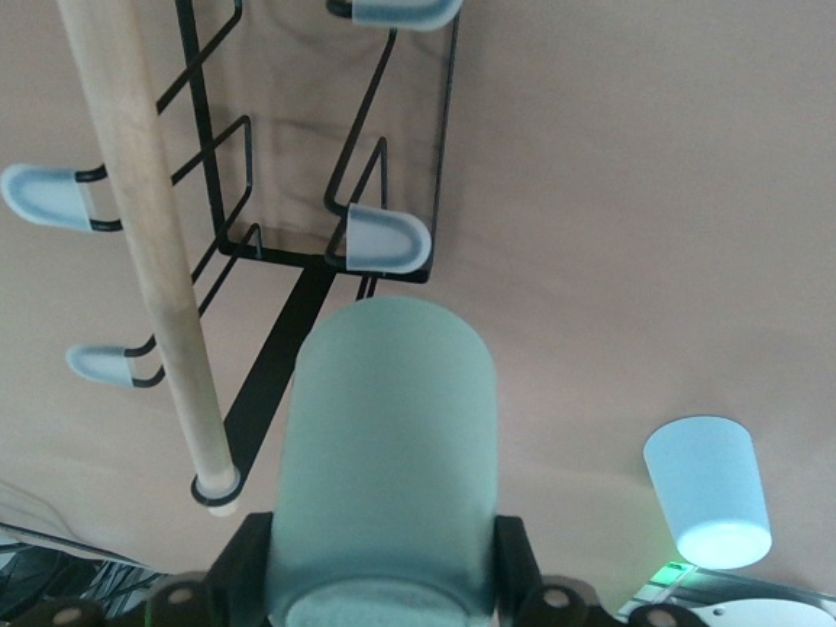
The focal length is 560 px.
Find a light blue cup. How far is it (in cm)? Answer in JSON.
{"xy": [381, 542], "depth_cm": 12.4}
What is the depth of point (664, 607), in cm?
10.6
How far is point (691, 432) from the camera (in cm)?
39.7
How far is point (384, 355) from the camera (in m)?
0.169
